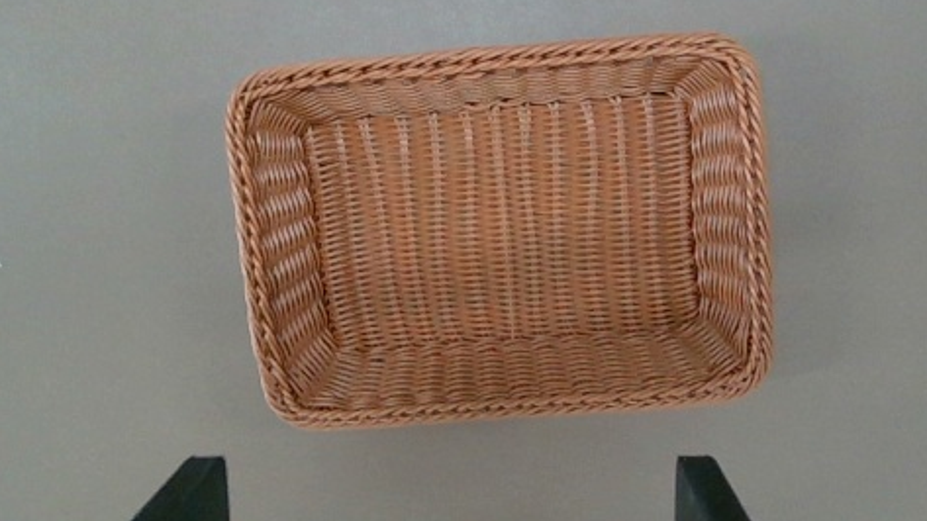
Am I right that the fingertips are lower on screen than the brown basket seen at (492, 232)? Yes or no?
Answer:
yes
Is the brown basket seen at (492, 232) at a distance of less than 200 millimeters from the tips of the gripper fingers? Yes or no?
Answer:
no
